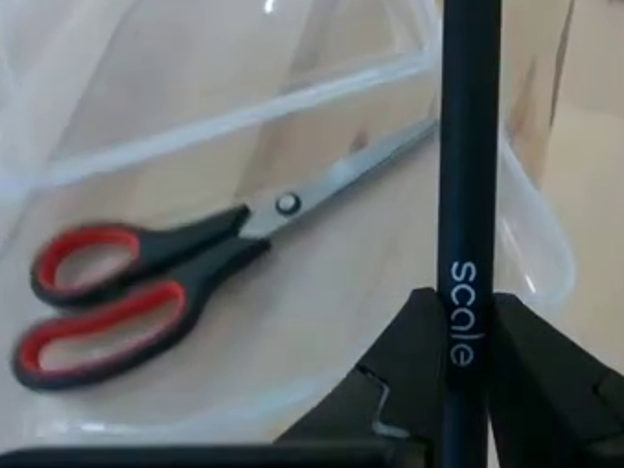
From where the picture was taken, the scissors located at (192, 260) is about 10 in away.
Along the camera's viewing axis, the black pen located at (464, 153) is 4 in out.
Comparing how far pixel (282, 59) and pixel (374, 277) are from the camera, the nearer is pixel (374, 277).
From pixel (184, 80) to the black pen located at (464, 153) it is 9 in.
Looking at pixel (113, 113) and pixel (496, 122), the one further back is pixel (113, 113).
